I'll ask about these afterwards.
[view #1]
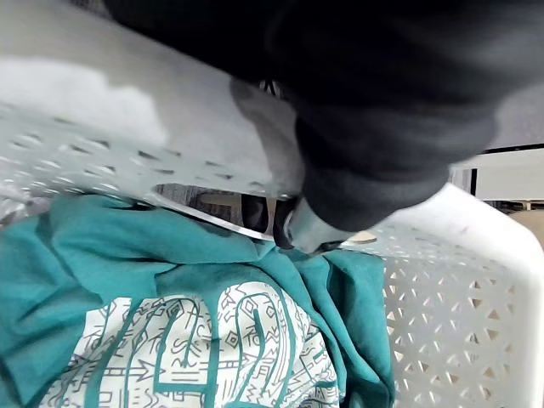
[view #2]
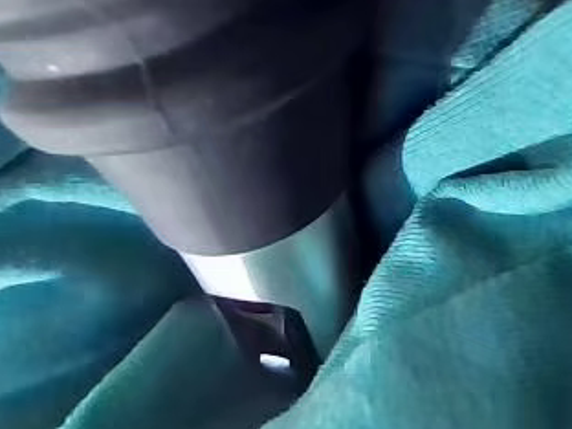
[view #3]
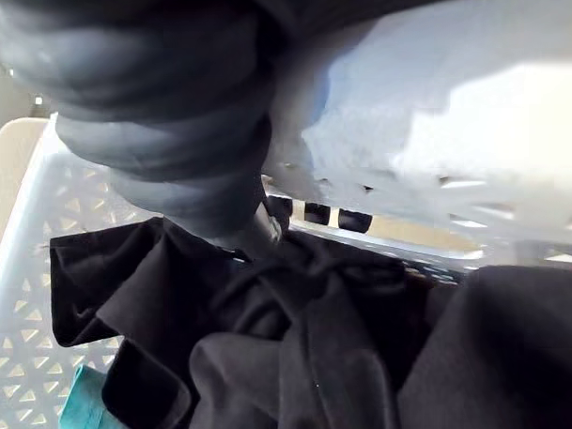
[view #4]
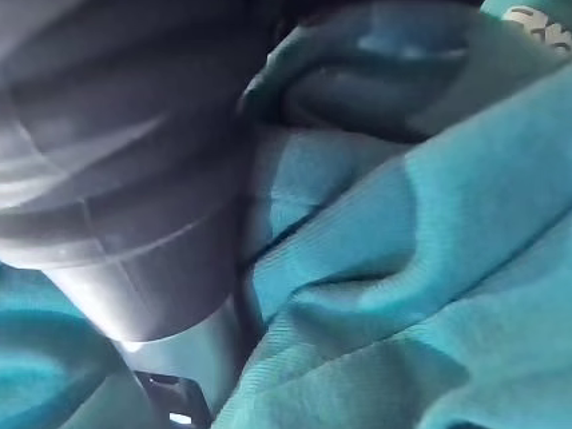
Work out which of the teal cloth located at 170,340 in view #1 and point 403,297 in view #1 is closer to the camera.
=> The teal cloth located at 170,340 in view #1
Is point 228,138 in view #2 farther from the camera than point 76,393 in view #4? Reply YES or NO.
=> NO
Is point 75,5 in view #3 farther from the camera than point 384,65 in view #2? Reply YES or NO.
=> NO
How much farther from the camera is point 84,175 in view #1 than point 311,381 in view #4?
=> 3.5 centimetres
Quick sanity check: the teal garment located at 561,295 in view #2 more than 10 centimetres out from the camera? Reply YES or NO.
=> NO
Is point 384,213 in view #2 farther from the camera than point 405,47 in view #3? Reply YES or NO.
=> YES
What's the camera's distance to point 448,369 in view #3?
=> 6.7 centimetres
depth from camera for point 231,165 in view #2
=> 6.3 centimetres
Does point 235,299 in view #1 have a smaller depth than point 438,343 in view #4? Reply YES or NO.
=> NO
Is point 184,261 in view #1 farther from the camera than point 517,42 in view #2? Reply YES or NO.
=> YES
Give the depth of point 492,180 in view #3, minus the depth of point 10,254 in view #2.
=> -3.4 centimetres
